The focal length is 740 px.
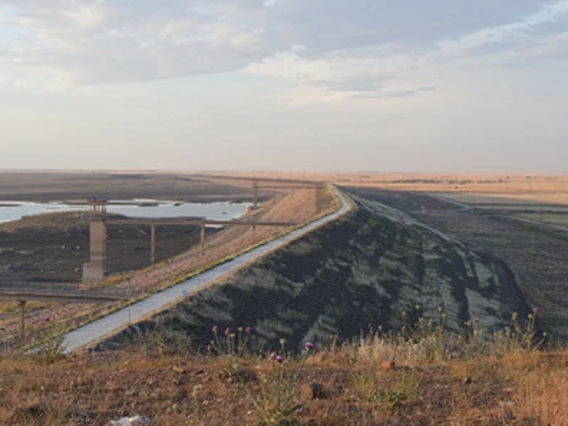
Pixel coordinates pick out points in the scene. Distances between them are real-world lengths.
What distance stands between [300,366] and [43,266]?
48.8 m

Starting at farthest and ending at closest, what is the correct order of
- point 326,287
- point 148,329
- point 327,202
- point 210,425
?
point 327,202, point 326,287, point 148,329, point 210,425

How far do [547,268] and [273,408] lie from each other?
1837 inches

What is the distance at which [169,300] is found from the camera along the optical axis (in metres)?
23.8

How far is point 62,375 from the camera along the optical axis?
9.08 metres

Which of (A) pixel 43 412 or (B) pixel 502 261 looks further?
(B) pixel 502 261

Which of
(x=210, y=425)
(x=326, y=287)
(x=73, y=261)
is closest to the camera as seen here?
(x=210, y=425)

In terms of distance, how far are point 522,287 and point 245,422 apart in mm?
38557

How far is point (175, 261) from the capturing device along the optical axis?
46.1 metres

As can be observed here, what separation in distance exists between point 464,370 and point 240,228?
60.9 m

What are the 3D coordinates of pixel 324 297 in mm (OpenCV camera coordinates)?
(1529, 3342, 29441)

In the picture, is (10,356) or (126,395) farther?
(10,356)

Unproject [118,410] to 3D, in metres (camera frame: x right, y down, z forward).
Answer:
(-1.66, 1.98, 7.25)

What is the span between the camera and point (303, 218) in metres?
68.2

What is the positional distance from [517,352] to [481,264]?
41381 mm

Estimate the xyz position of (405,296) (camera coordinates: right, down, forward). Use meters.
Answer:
(5.56, 3.92, 35.53)

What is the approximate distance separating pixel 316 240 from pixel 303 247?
3.58 meters

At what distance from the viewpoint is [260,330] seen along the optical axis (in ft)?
74.3

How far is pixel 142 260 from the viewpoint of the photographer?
58173mm

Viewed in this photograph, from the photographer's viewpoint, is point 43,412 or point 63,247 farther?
point 63,247

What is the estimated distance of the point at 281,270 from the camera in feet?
100.0

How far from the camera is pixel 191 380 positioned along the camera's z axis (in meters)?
8.52

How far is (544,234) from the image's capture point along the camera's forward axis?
7157cm
